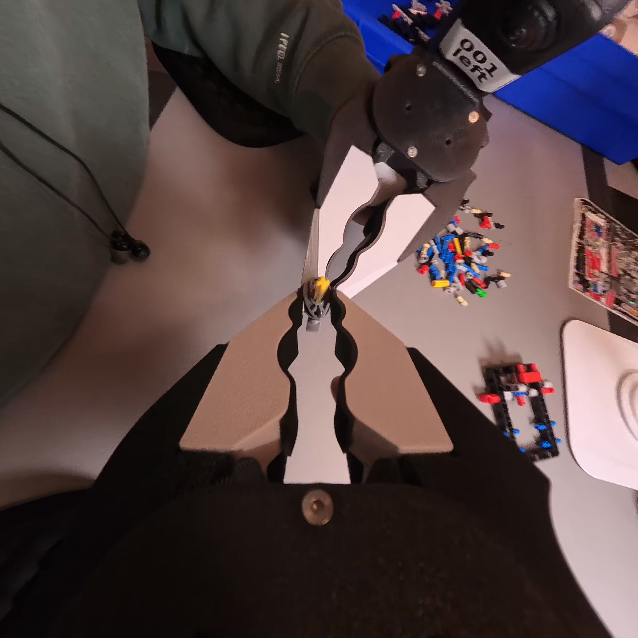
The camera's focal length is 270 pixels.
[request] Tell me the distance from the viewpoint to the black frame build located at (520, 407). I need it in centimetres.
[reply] The camera is 26.7 centimetres from the black frame build located at (520, 407).
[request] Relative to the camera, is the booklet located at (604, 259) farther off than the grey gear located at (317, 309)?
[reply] yes
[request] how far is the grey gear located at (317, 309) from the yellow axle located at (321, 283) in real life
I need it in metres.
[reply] It comes to 0.014 metres.
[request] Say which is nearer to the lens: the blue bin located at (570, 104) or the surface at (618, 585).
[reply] The surface at (618, 585) is in front.
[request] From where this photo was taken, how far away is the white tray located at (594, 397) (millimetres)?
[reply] Depth: 292 millimetres.
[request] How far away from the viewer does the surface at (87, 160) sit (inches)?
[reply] I'd estimate 6.3 inches.
